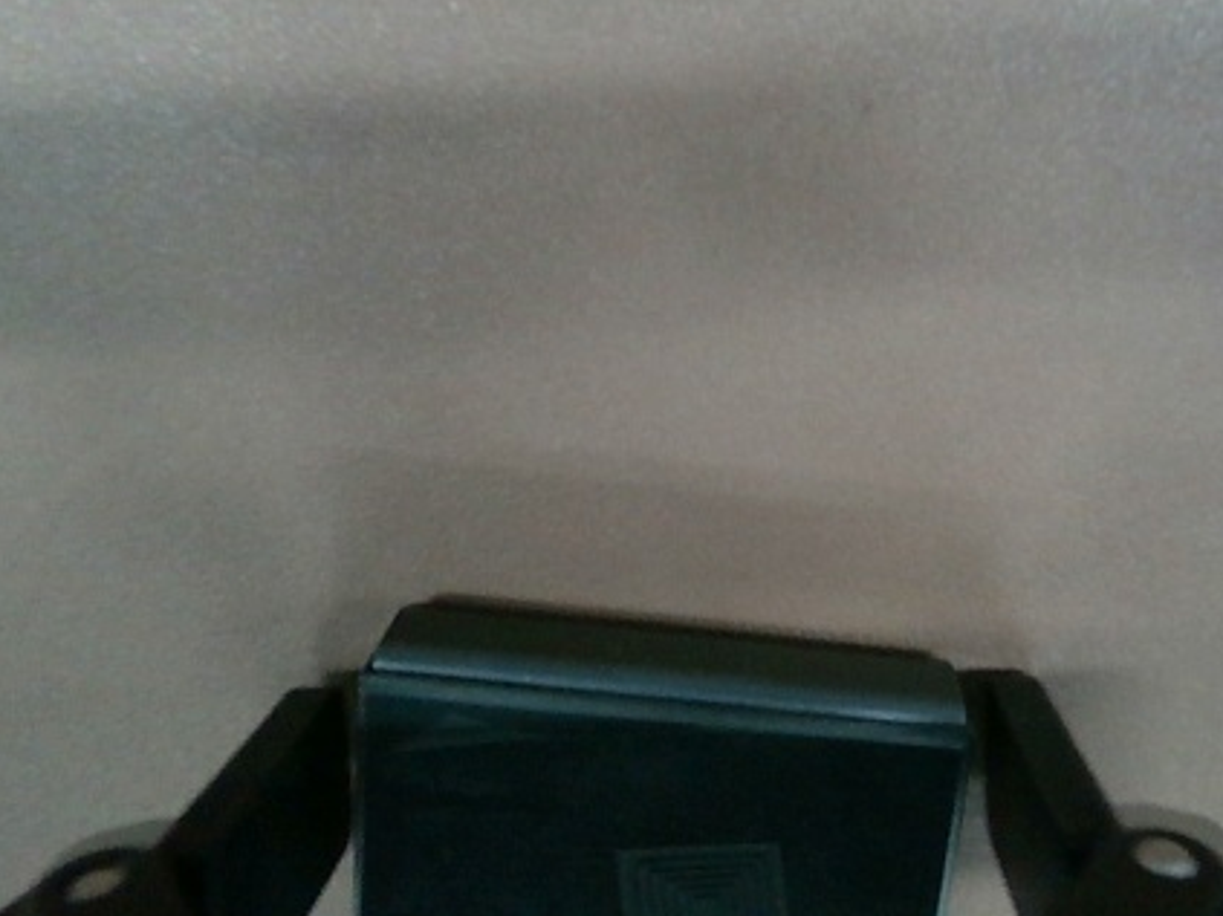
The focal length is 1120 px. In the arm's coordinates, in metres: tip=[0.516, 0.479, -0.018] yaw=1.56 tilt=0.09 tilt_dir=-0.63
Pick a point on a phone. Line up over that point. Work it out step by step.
Phone: pixel (660, 827)
Where the gripper would land: (668, 706)
Gap right in the picture ≈ 0.003 m
Gap up in the picture ≈ 0.006 m (measured in the arm's xy plane; from this camera angle, the point appears below the landing spot)
Picture right, in the arm's axes = (cos(yaw), sin(yaw)) = (cos(1.56), sin(1.56)) = (0.011, 1.000)
Picture up, in the arm's axes = (-sin(yaw), cos(yaw)) = (-1.000, 0.011)
Move = gap right × picture right + gap up × picture up = 0.003 × (0.011, 1.000) + 0.006 × (-1.000, 0.011) = (-0.006, 0.003) m
Target = tip + move = (0.516, 0.479) + (-0.006, 0.003) = (0.510, 0.482) m
Length of the move = √((-0.006)² + 0.003²) = 0.007 m
Already lined up (within 0.02 m)? 0.007 < 0.02, so yes
